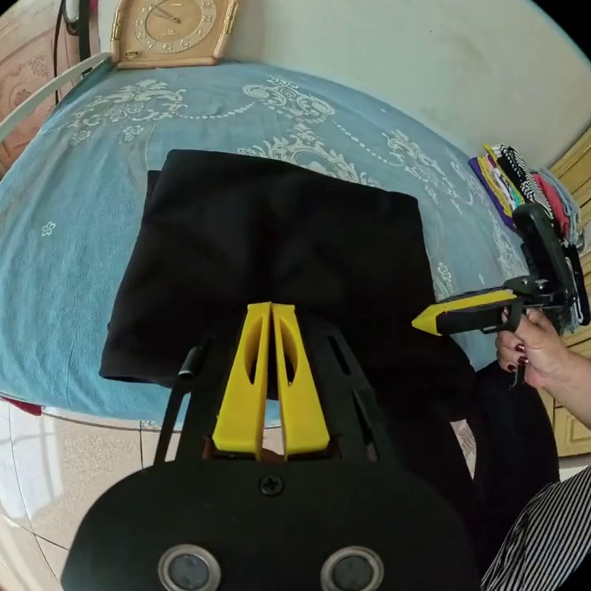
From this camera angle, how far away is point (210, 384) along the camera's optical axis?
0.245 feet

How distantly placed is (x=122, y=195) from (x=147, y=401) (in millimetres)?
217

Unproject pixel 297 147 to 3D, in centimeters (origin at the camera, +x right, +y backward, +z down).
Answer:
(0.8, -31.9, -23.2)

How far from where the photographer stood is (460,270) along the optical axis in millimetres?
352

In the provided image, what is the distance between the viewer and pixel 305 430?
6.3 centimetres

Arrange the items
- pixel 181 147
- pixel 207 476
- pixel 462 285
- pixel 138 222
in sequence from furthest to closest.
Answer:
pixel 462 285 → pixel 181 147 → pixel 138 222 → pixel 207 476

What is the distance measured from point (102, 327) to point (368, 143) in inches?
21.06

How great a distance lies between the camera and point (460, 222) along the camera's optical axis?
1.411ft

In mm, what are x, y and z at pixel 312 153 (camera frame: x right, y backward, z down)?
(31, -325, -224)

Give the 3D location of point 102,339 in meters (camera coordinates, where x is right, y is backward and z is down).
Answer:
(-0.153, -0.138, 0.032)

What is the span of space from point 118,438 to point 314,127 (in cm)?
87.0

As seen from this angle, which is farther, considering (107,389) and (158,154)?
(158,154)

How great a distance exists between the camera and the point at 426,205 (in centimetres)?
38.9

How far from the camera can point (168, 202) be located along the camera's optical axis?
172mm

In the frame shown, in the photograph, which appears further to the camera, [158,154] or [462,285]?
[462,285]

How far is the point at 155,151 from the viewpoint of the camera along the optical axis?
0.233m

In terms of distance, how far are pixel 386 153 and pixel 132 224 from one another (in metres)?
0.486

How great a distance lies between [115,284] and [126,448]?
1.890ft

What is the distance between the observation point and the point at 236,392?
73 mm

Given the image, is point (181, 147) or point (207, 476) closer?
point (207, 476)

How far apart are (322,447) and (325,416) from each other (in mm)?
11

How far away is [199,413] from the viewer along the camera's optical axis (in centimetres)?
6.4

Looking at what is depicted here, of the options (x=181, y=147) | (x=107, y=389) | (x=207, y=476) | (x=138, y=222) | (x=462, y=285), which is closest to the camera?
(x=207, y=476)
